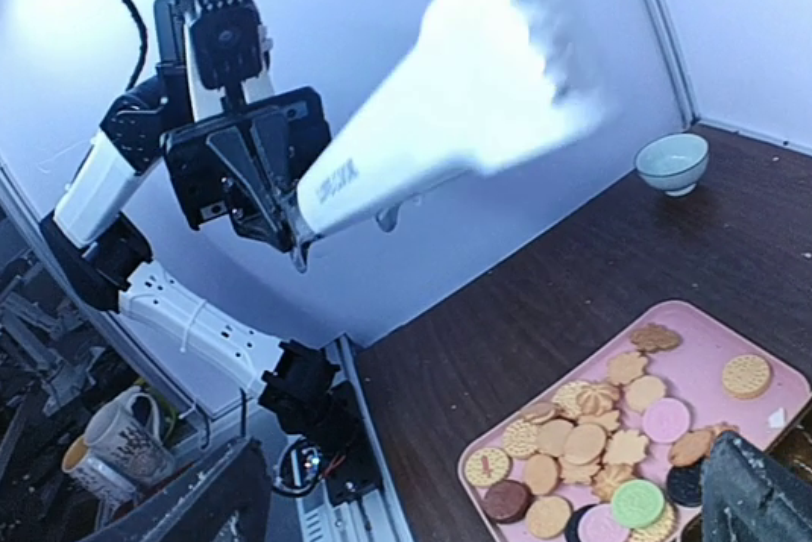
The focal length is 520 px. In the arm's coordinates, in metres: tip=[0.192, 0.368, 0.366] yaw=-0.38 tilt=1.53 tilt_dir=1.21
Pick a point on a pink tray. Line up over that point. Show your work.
Pink tray: at (691, 368)
Going straight down, the gripper lands: below the image
Error right in the image ~ 0.081 m
Error up in the image ~ 0.286 m
Image right, in the arm's axes = (cos(yaw), sin(yaw)) = (cos(-0.38), sin(-0.38)) = (0.929, -0.371)
Image up, in the arm's axes = (-sin(yaw), cos(yaw)) = (0.371, 0.929)
Move = error right * image right + error up * image up = 0.081 * (0.929, -0.371) + 0.286 * (0.371, 0.929) = (0.181, 0.236) m
Goal = tip + move = (0.192, 0.368) + (0.181, 0.236) = (0.373, 0.604) m
Distance to move = sqrt(0.181**2 + 0.236**2) = 0.297 m
Lined up already (within 0.02 m)? 0.297 >= 0.02, so no
